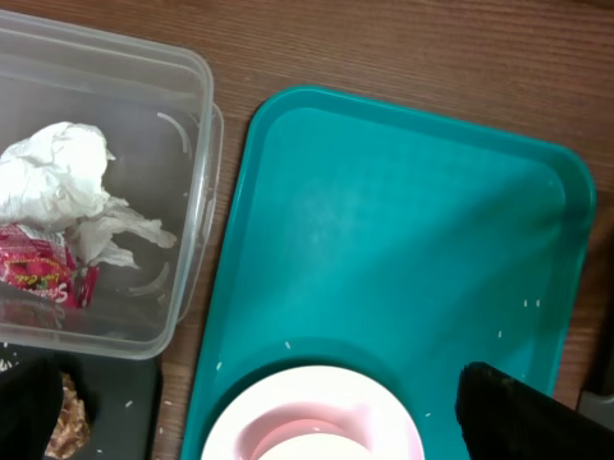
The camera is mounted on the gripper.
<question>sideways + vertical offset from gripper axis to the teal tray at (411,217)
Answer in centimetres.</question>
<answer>The in-plane displacement from the gripper axis to the teal tray at (411,217) amounts to 13.0 centimetres right and 7.5 centimetres down.</answer>
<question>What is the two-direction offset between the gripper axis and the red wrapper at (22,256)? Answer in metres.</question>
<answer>The sideways and vertical offset from the gripper's axis to the red wrapper at (22,256) is 0.164 metres left and 0.069 metres down.</answer>
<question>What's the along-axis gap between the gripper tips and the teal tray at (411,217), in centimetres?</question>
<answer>About 25.6 centimetres, forward only.</answer>
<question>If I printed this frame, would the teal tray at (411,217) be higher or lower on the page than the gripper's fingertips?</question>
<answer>The teal tray at (411,217) is higher in the frame.</answer>
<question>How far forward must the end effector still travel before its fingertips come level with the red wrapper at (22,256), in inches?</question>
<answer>7.0 inches in the pointing direction.</answer>
